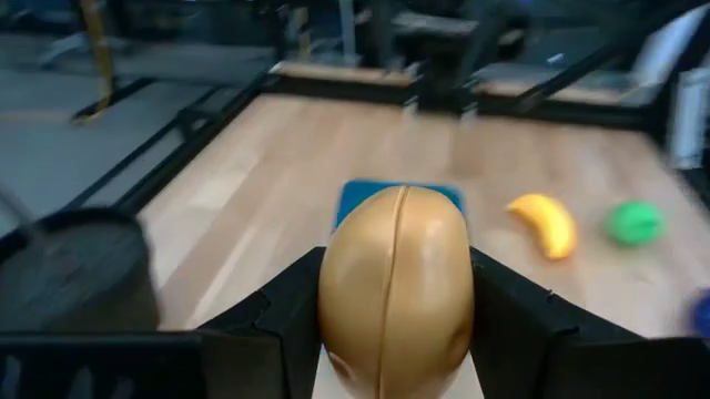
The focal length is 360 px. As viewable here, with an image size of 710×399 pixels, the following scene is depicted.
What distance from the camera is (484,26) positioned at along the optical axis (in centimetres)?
35.3

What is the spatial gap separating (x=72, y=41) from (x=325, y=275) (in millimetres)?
4566

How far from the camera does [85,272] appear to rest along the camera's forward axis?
276mm

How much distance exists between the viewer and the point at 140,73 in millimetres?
3139

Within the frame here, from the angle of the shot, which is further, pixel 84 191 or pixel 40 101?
pixel 40 101

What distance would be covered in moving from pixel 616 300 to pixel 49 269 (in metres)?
0.503

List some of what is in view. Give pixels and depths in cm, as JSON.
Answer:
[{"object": "tan potato", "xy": [396, 282], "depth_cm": 7.4}]

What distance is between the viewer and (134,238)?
0.295m

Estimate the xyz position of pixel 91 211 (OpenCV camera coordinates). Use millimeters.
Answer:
(-235, 7, 313)

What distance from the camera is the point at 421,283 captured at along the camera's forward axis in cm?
7.4

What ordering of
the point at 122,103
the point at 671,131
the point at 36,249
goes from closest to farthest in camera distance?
the point at 36,249 → the point at 671,131 → the point at 122,103

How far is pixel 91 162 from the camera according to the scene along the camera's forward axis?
6.810 feet

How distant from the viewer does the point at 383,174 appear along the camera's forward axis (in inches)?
20.59

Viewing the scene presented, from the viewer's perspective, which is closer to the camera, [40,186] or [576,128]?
[576,128]

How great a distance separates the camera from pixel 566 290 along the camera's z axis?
14.43 inches

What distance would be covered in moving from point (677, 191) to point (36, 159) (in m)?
2.860

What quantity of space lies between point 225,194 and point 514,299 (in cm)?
46.4

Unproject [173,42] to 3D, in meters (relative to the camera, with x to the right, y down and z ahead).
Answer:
(-1.860, -1.623, 3.584)
